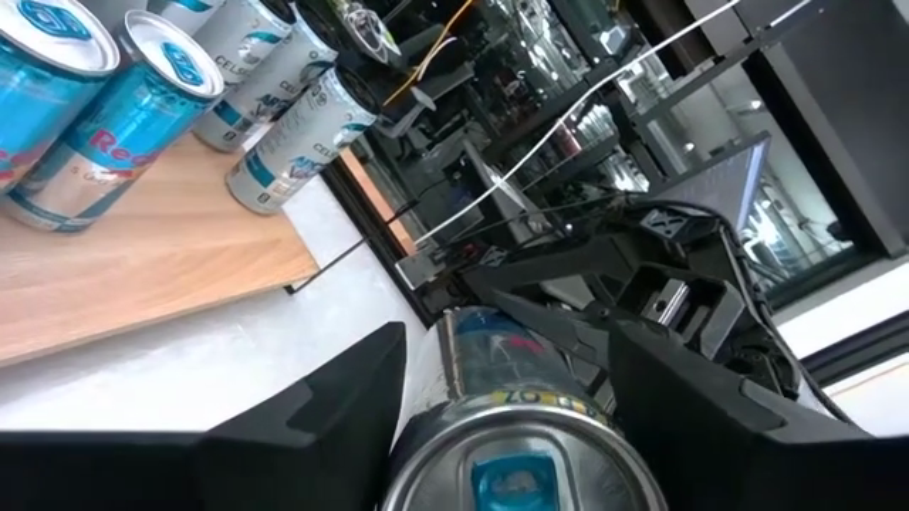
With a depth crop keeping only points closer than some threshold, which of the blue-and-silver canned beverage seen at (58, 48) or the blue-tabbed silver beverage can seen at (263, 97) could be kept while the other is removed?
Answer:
the blue-and-silver canned beverage
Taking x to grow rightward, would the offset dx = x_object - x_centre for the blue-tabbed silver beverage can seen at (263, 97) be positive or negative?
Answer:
negative
